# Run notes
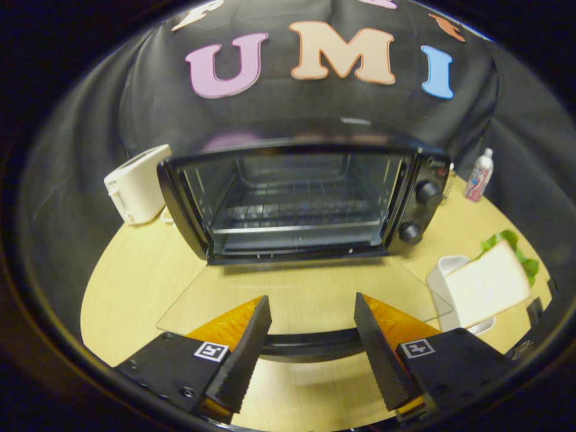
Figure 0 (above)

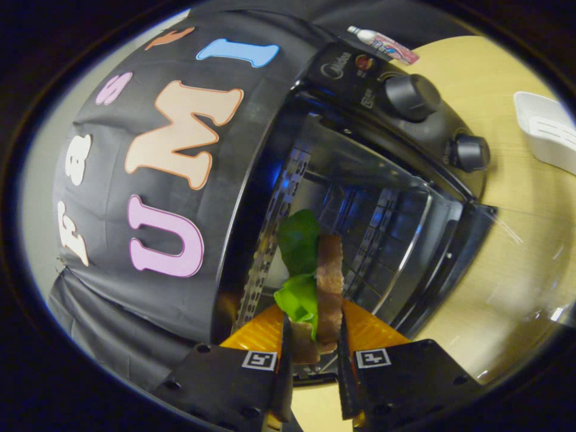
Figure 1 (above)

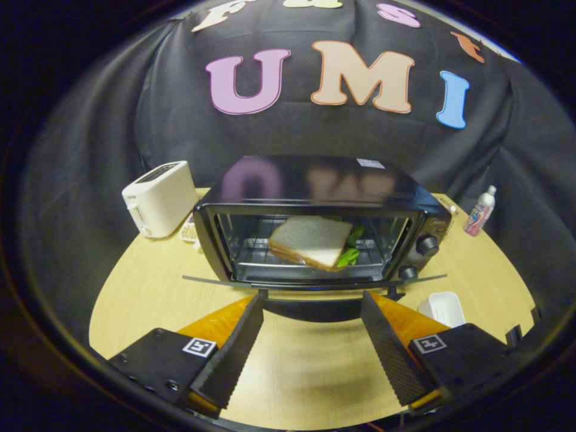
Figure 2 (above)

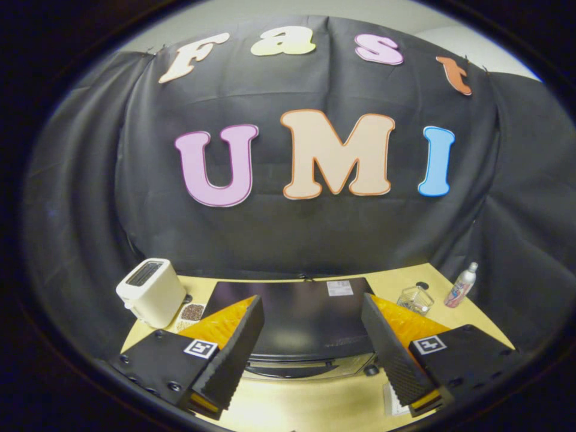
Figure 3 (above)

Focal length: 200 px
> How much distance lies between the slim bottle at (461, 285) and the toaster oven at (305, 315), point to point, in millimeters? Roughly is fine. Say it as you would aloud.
Four hundred ninety-six millimetres
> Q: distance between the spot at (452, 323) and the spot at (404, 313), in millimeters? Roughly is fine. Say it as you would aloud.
Five hundred fifty-nine millimetres
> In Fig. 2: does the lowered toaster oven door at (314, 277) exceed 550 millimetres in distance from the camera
No
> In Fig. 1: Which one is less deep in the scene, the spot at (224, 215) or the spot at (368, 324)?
The spot at (368, 324)
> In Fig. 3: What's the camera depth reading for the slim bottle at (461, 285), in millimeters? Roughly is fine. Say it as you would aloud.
Three hundred seventy-six millimetres
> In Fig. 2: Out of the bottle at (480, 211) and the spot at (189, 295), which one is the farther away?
The bottle at (480, 211)
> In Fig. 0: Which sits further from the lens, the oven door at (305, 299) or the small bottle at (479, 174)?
The small bottle
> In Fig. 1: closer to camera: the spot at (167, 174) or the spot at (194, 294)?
The spot at (167, 174)
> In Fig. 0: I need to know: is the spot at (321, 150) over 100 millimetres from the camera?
Yes
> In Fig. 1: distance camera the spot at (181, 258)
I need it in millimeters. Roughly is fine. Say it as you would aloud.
Five hundred seventy-three millimetres
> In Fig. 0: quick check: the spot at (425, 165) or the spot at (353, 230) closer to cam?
The spot at (425, 165)
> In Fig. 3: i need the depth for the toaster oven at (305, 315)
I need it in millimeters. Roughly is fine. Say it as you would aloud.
Two hundred eighty-nine millimetres
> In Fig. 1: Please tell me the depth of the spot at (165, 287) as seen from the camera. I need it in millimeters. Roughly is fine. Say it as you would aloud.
Five hundred eighty-five millimetres
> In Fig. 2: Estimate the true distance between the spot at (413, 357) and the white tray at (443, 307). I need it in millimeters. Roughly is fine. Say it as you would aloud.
Three hundred fourteen millimetres
